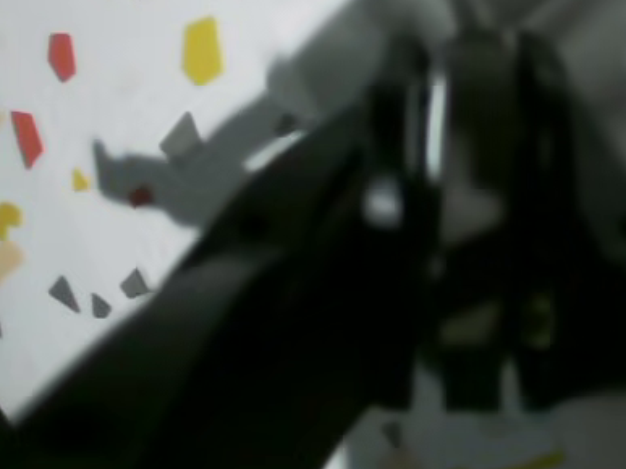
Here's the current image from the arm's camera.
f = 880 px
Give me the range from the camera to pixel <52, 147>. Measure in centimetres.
22.0 centimetres
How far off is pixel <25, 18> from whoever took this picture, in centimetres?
21.1 centimetres
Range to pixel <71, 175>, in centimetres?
22.0 centimetres
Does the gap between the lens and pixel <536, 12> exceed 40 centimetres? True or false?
False
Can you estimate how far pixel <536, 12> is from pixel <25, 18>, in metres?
0.122 metres
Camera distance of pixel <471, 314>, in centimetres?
9.8 centimetres
